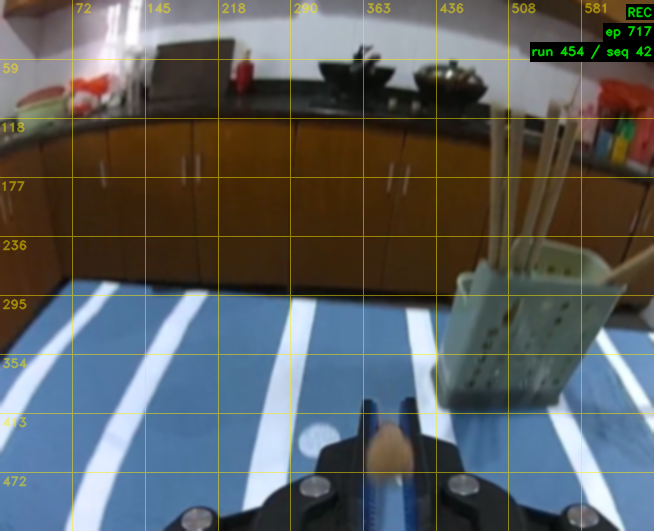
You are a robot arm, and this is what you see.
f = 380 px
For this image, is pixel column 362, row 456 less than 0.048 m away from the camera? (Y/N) N
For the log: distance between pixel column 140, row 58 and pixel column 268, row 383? 1.903 m
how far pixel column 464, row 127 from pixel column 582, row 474 1.280 m
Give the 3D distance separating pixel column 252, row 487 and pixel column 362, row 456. 0.197 m
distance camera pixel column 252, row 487 0.233 m
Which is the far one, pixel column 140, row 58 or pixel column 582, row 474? Pixel column 140, row 58
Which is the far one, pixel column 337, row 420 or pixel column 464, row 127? Pixel column 464, row 127
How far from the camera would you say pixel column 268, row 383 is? 0.327 m
